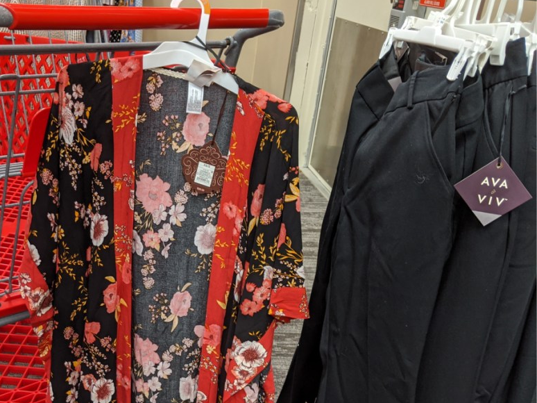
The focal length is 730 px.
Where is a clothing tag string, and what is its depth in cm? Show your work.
Pixel: (505, 124)
Endpoints: (497, 167), (513, 90)
Size in pixels = sqrt((513 - 497)^2 + (167 - 90)^2) = 79 px
True size ≈ 10.4 cm
Distance = focal length * true size / size in pixels = 730 * 10.4 / 79 = 96.1 cm
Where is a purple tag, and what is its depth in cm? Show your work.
Pixel: (493, 191)
Endpoints: (461, 197), (524, 185)
Size in pixels = sqrt((524 - 461)^2 + (197 - 185)^2) = 64 px
True size ≈ 8.5 cm
Distance = focal length * true size / size in pixels = 730 * 8.5 / 64 = 97.0 cm
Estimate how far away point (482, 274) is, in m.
1.019
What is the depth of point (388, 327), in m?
1.088
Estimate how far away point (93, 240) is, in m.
1.078
